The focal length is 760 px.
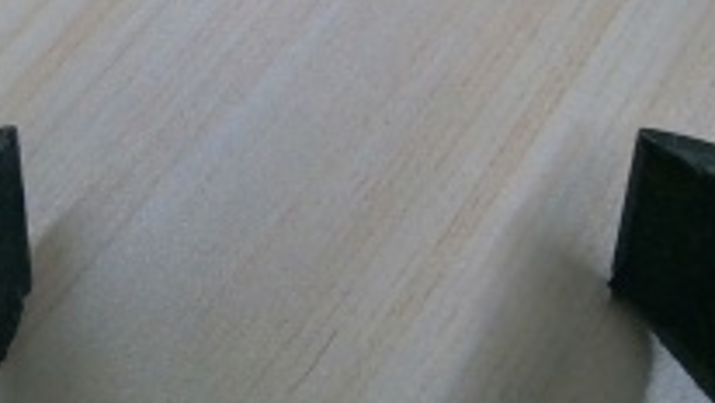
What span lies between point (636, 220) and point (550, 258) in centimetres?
2.1

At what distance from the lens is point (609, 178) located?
11.9cm

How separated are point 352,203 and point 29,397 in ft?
0.169

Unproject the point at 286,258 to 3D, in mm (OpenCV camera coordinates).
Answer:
(-10, 8, 108)

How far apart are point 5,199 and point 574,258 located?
0.077 meters

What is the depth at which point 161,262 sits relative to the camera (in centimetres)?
10.5

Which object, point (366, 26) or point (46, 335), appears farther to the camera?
point (366, 26)

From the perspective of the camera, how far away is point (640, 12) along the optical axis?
132 mm

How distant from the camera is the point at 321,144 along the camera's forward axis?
0.115 m

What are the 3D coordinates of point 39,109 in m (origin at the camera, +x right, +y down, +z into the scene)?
(-0.049, -0.014, 0.111)

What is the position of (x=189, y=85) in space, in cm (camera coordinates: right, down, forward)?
(-2.7, -1.8, 11.6)

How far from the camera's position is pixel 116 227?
0.106 metres

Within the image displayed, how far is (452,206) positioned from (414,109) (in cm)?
1.7

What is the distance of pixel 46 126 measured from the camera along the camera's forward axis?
0.110 metres

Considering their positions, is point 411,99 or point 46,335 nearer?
point 46,335

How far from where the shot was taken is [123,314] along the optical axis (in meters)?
0.102

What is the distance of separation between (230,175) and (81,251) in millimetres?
24

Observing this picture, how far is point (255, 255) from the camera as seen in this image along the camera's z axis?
10.7 cm

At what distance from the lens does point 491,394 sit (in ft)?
0.343

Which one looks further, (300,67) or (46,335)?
(300,67)
